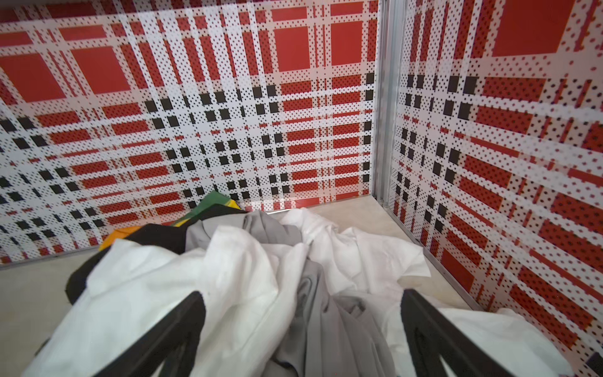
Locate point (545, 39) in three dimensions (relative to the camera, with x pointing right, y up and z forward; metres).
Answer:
(0.248, 0.141, 0.218)

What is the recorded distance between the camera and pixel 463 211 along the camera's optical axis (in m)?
0.350

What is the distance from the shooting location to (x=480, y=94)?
11.49 inches

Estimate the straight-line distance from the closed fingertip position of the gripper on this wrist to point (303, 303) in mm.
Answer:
132

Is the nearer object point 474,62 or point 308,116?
point 474,62

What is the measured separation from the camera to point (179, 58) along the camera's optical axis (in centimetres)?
40.8

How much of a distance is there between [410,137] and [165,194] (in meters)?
0.594

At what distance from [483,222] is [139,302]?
1.398ft

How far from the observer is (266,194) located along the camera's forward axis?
57.9cm

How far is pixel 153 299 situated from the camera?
169 millimetres

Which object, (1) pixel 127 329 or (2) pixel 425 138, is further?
(2) pixel 425 138

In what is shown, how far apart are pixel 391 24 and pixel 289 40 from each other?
210mm

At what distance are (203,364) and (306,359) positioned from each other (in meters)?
0.082

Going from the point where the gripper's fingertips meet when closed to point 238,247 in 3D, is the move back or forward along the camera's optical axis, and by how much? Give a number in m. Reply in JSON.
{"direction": "forward", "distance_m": 0.095}

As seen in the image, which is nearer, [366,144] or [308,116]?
[308,116]

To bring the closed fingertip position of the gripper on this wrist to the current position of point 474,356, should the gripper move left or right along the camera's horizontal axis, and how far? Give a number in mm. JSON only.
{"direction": "right", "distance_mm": 49}

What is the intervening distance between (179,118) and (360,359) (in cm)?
50.5

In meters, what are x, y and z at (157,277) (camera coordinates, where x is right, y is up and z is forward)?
(-0.124, -0.074, 0.176)

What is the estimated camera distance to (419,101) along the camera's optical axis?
1.339ft

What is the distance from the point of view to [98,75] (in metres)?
0.396

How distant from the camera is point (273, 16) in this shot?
40.4cm

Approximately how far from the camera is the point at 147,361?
67mm

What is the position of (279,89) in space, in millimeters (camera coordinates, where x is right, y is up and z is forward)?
(-55, 195, 463)

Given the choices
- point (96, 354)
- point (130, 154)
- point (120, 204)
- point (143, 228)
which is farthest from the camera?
point (120, 204)

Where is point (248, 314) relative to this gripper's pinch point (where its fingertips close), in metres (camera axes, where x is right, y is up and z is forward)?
(-0.051, -0.061, 0.097)

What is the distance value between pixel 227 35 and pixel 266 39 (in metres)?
0.073

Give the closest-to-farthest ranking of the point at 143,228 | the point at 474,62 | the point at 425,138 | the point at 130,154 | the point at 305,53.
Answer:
the point at 474,62 → the point at 143,228 → the point at 425,138 → the point at 305,53 → the point at 130,154
